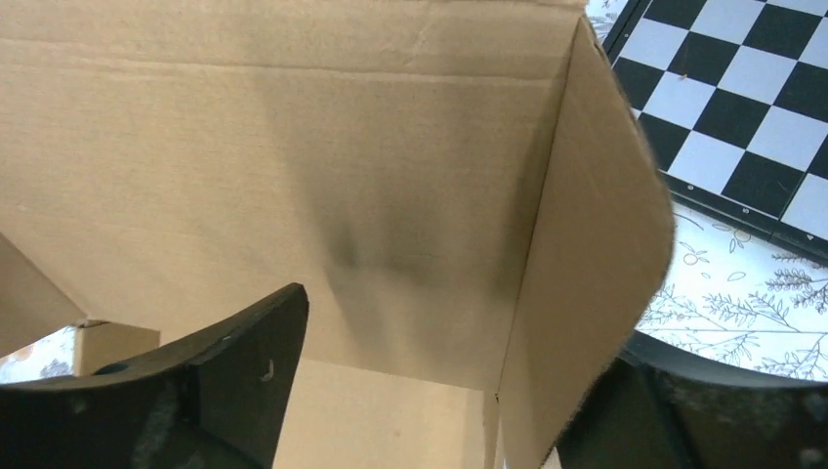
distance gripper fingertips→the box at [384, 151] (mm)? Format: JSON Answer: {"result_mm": 52}
